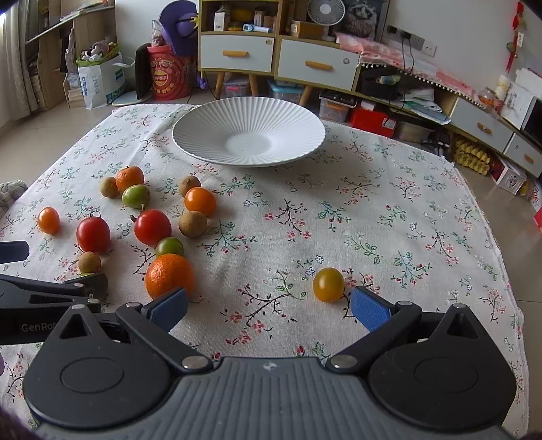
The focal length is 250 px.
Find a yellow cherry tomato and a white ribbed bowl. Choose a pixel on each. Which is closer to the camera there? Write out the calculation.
Yellow cherry tomato: pixel (328, 284), depth ~ 20.8 cm
White ribbed bowl: pixel (245, 130), depth ~ 37.5 cm
Compare the depths: 20.8 < 37.5
Closer: yellow cherry tomato
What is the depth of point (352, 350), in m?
0.06
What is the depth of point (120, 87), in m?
1.25
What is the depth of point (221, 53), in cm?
97.9
